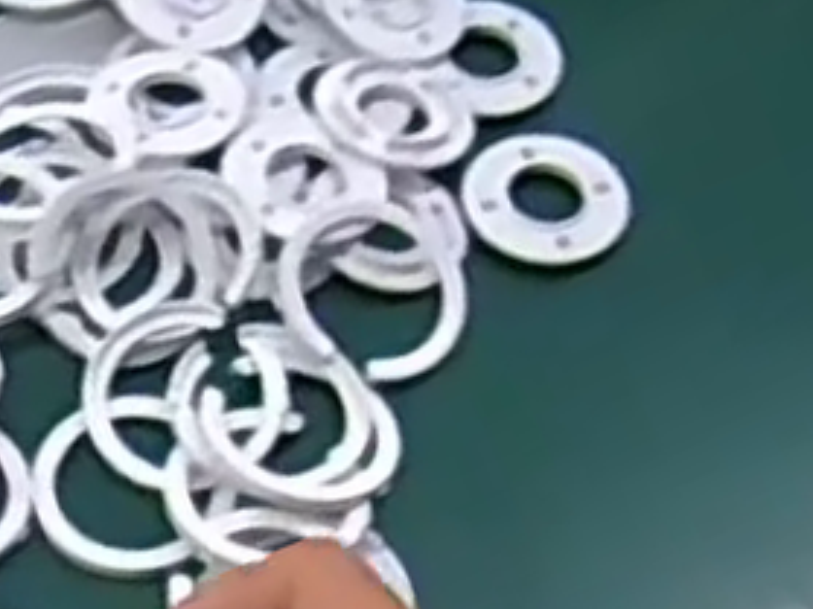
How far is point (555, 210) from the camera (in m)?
0.518
